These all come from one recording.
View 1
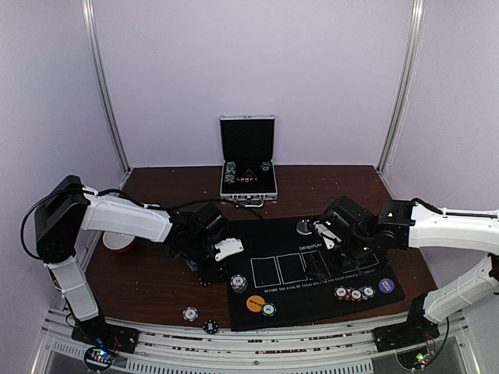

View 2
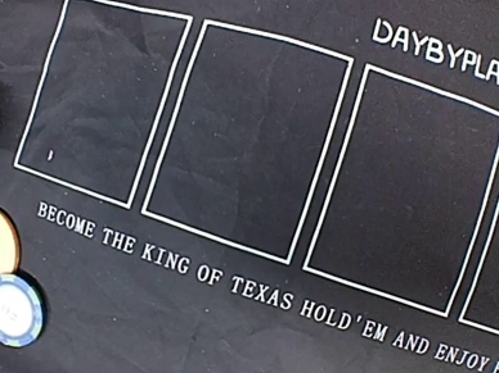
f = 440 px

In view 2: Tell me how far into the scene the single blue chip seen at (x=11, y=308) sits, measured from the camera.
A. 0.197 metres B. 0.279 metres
A.

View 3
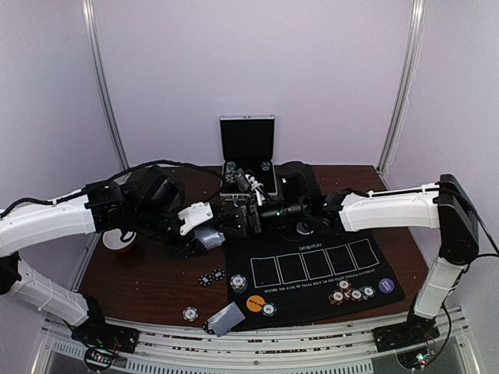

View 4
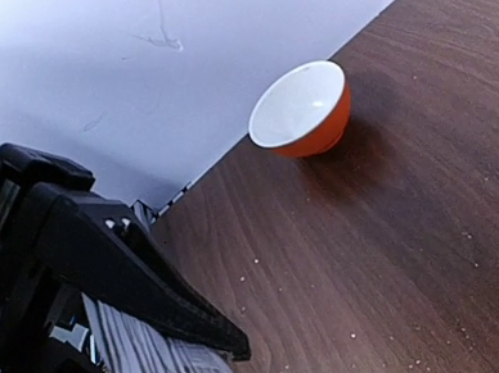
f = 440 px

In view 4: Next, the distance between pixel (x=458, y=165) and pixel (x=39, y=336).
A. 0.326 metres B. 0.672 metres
A.

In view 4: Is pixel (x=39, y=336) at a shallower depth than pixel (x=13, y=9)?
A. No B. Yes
B.

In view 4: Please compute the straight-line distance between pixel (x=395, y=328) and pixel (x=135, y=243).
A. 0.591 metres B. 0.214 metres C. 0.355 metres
B.

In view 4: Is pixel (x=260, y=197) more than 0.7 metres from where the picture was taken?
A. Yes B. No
B.

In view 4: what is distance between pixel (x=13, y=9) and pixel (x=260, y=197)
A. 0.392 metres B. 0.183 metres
A.

